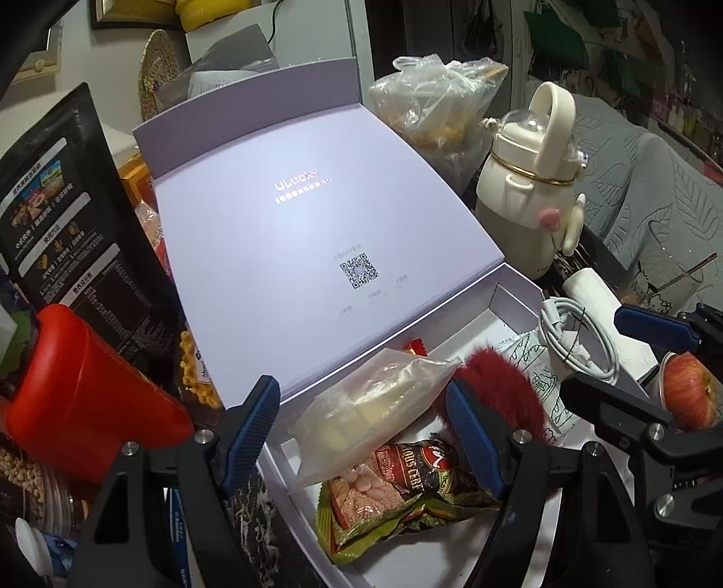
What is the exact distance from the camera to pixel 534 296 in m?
0.18

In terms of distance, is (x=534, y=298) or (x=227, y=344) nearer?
(x=227, y=344)

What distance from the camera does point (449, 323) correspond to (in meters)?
0.20

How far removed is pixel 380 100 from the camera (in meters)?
0.24

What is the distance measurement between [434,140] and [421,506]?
32.6 cm

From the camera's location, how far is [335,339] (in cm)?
16.0

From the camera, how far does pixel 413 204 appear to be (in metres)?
0.20

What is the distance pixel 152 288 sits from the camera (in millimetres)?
185

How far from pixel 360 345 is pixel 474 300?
0.333 feet

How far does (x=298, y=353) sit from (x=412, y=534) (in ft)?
0.46

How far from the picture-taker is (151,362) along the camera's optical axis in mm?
194

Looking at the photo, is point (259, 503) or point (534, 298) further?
point (534, 298)

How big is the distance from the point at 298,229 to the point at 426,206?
0.321 feet

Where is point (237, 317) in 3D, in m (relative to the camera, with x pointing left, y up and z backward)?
(0.074, -0.007, -0.155)

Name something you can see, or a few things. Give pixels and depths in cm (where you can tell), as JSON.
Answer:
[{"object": "apple", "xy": [692, 389]}, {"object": "green snack packet", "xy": [407, 493], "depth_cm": 11.4}, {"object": "translucent bag", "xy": [375, 407], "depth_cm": 11.2}, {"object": "printed cloth pouch", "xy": [542, 376], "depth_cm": 14.5}, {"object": "red canister", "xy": [81, 398]}, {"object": "open white box", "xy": [506, 308], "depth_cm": 21.5}]

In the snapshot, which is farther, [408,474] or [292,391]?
[292,391]

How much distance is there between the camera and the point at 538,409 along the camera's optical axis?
117 mm

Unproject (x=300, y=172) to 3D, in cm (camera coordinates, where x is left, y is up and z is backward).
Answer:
(4.7, 10.4, -19.5)
